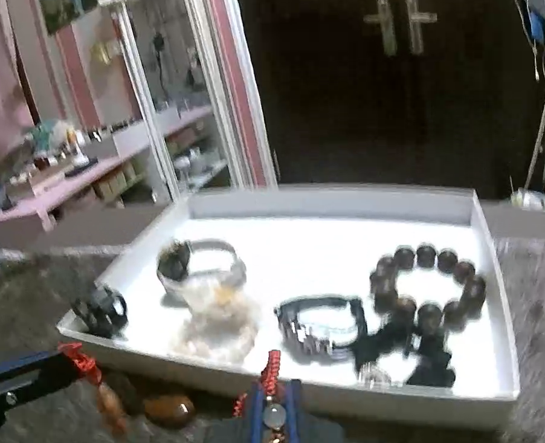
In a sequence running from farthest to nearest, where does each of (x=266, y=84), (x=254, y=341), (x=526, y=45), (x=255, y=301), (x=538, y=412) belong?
(x=266, y=84) > (x=526, y=45) > (x=255, y=301) > (x=254, y=341) > (x=538, y=412)

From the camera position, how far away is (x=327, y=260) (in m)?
0.329

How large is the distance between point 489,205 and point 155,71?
68.11 inches

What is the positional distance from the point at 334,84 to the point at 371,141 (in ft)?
1.080

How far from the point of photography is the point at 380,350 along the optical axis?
22.1cm

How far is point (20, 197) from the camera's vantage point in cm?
134.3

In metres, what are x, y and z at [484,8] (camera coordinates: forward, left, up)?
(1.242, -0.897, 0.989)

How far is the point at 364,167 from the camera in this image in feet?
6.021

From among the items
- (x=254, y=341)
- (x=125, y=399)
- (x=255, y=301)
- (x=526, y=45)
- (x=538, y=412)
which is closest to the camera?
(x=538, y=412)

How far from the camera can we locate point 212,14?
1427 mm

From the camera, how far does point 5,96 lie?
1.862m

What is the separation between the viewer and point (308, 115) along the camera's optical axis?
70.76 inches

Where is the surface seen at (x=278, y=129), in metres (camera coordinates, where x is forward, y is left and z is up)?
(1.885, -0.029, 0.477)

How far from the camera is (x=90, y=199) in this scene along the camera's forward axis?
1438 mm

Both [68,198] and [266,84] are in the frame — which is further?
[266,84]

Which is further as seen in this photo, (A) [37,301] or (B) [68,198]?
(B) [68,198]

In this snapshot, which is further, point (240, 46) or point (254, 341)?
point (240, 46)

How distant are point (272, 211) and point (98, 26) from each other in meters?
1.677

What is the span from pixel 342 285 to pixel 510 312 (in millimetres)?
139

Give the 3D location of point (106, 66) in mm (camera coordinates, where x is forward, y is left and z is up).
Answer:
(1607, 804, 805)

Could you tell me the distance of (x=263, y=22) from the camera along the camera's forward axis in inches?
63.84

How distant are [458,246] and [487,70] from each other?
1506 mm

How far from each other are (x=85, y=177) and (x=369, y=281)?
138.5 cm
